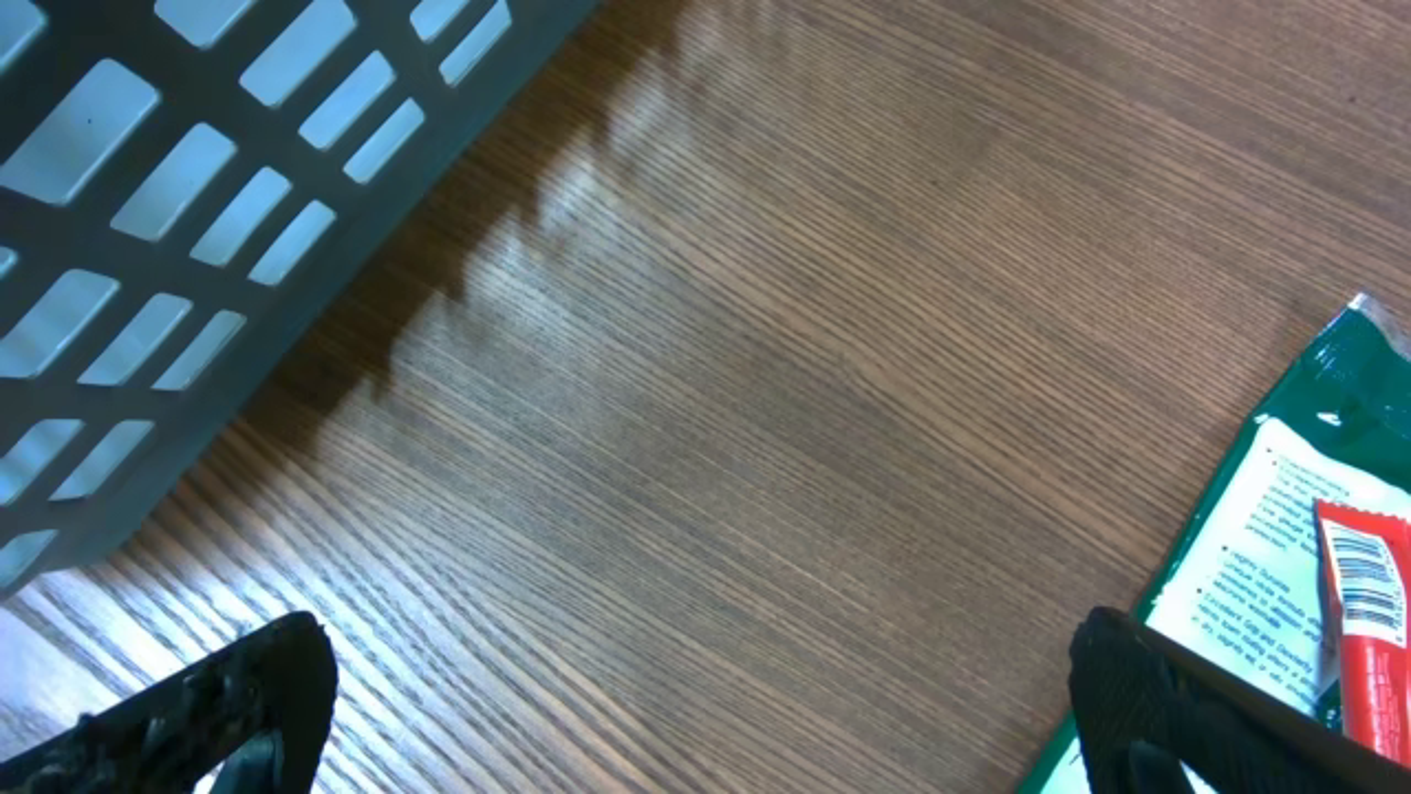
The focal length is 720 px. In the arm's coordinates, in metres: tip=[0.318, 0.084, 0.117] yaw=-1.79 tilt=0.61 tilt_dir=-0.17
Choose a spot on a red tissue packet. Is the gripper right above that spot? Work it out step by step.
Red tissue packet: at (1363, 539)
Where the gripper would land: (720, 571)
Error right in the image: about 0.182 m
Error up in the image: about 0.011 m
Image right, in the arm's axes = (cos(yaw), sin(yaw)) = (cos(-1.79), sin(-1.79)) = (-0.217, -0.976)
Image up, in the arm's axes = (-sin(yaw), cos(yaw)) = (0.976, -0.217)
Move = error right * image right + error up * image up = 0.182 * (-0.217, -0.976) + 0.011 * (0.976, -0.217) = (-0.029, -0.180) m
Goal = tip + move = (0.318, 0.084) + (-0.029, -0.180) = (0.289, -0.096) m
Length of the move = sqrt((-0.029)^2 + (-0.180)^2) = 0.182 m
Lined up (within 0.02 m)? 0.182 >= 0.02, so no
